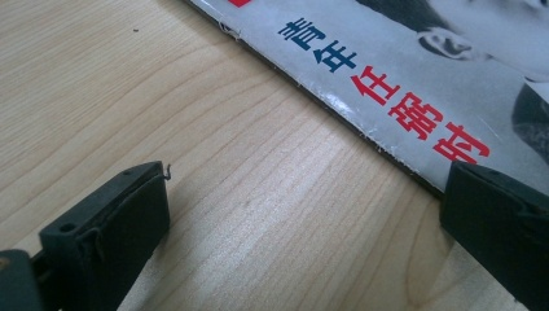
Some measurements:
Prompt: What distance separates point (352, 189) from the camera, in centimeters?
Response: 10.1

Prompt: What is the distance between the camera and point (192, 275), in centimeters?
Response: 8.9

Prompt: Is point (525, 268) more than 3.3 cm from where the picture was taken? True or false?
Response: True.

Prompt: What's the distance to point (414, 272) from the camera position, in centimeters?
Response: 8.9

Prompt: how about point (273, 202), is it farther than 15 cm from the camera
True or false?
Response: False.

Prompt: Please determine how far apart point (192, 275) and point (236, 237) are. Report lengths in centimeters.
Response: 1.8

